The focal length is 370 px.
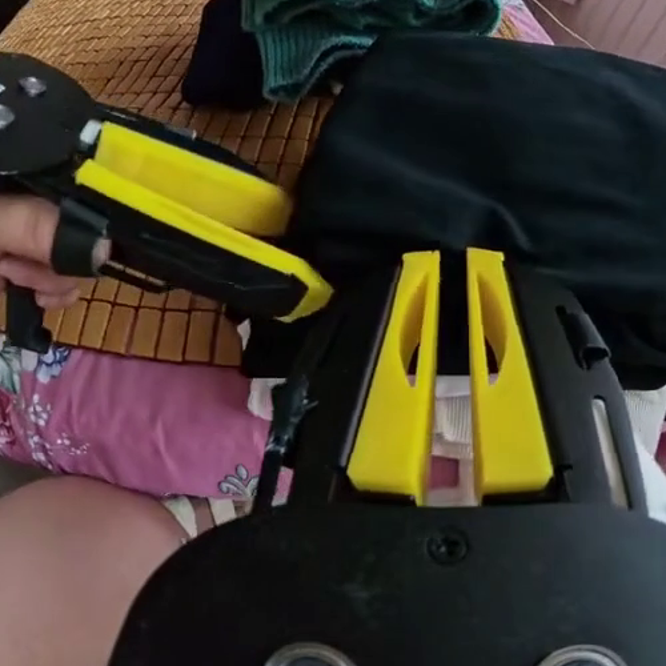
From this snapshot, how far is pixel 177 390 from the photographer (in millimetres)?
301

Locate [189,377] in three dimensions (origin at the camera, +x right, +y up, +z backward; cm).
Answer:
(-11.7, -3.8, -30.5)

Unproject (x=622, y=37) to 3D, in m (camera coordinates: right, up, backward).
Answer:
(1.051, 1.122, -0.825)

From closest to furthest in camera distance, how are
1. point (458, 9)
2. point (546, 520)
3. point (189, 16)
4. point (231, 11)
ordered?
point (546, 520) → point (458, 9) → point (231, 11) → point (189, 16)

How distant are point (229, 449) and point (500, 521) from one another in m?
0.273

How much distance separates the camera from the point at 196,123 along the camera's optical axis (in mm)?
411

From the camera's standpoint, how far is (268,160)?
0.386 meters

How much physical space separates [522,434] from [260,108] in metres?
0.482

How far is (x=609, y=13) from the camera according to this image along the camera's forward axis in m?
0.851

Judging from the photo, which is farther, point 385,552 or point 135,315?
point 135,315

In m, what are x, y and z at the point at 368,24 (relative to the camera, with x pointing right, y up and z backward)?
(0.014, 0.297, -0.289)

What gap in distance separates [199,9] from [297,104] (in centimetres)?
40.4

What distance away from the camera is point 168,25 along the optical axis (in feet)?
1.702

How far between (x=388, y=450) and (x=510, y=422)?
2.4 cm

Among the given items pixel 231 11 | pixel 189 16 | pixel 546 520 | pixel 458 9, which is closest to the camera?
pixel 546 520

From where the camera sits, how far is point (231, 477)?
30.1cm

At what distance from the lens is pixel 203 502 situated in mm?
317

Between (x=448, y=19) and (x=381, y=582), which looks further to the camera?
(x=448, y=19)

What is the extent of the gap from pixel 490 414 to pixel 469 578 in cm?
3.3

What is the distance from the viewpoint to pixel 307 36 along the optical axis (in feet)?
1.014

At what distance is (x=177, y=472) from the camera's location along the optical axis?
0.300m

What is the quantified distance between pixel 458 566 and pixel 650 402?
0.988 ft

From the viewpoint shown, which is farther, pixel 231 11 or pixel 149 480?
pixel 231 11
